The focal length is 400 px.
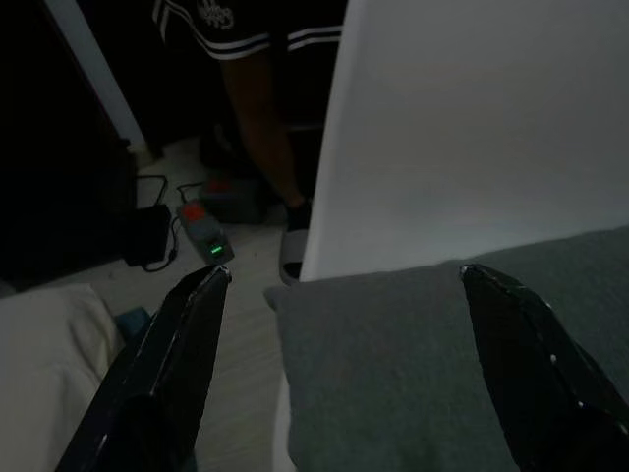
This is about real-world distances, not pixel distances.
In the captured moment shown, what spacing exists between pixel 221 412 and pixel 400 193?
58.8 centimetres

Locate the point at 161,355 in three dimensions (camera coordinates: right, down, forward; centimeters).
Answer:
(-2.8, 2.2, 7.1)

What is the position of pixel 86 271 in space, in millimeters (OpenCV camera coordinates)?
(-624, 102, 1079)

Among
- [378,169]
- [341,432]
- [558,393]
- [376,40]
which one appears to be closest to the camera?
[558,393]

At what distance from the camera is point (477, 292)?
0.341 ft

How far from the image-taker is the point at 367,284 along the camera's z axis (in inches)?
13.87

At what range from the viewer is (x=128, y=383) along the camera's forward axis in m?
0.067

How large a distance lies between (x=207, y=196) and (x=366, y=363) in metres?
0.865

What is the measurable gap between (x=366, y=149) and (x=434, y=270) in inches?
7.05

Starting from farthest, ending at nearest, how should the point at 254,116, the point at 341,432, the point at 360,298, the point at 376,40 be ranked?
the point at 254,116
the point at 376,40
the point at 360,298
the point at 341,432

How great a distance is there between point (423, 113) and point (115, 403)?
17.38 inches

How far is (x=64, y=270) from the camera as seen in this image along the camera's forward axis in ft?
3.521

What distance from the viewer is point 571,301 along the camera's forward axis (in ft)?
1.020

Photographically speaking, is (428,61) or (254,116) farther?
(254,116)

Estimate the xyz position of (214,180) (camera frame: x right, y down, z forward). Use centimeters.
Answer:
(-28.5, -15.0, 111.5)

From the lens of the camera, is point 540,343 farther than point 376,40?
No

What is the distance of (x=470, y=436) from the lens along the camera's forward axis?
25.6 cm

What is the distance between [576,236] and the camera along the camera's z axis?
38.1cm

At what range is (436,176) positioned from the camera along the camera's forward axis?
480mm

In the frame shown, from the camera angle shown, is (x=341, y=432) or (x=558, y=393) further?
(x=341, y=432)

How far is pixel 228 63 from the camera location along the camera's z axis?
69.5 centimetres

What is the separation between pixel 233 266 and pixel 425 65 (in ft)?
2.428

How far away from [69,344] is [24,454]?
0.139 m
